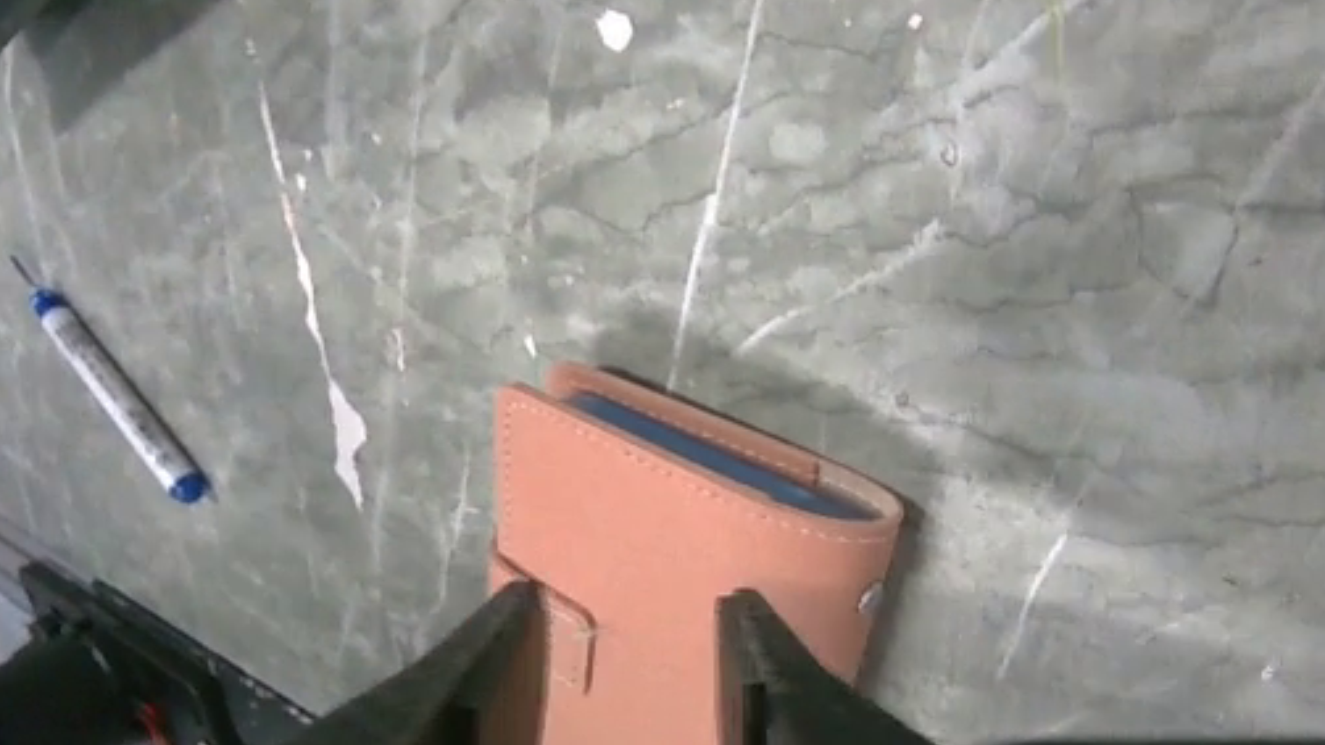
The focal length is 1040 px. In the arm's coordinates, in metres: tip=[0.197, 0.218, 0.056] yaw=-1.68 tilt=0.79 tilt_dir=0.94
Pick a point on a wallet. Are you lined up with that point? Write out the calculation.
Wallet: pixel (646, 506)
Spot straight below the gripper: (752, 529)
Gap right in the picture ≈ -0.020 m
Gap up in the picture ≈ -0.002 m
Picture right, in the arm's axes = (cos(yaw), sin(yaw)) = (cos(-1.68), sin(-1.68)) = (-0.109, -0.994)
Picture up, in the arm's axes = (-sin(yaw), cos(yaw)) = (0.994, -0.109)
Move = gap right * picture right + gap up * picture up = -0.020 * (-0.109, -0.994) + (-0.002) * (0.994, -0.109) = (0.000, 0.020) m
Target = tip + move = (0.197, 0.218) + (0.000, 0.020) = (0.197, 0.238) m
Distance to move = sqrt(0.000^2 + 0.020^2) = 0.02000 m
Lined up (within 0.02 m)? 0.02000 >= 0.02, so no
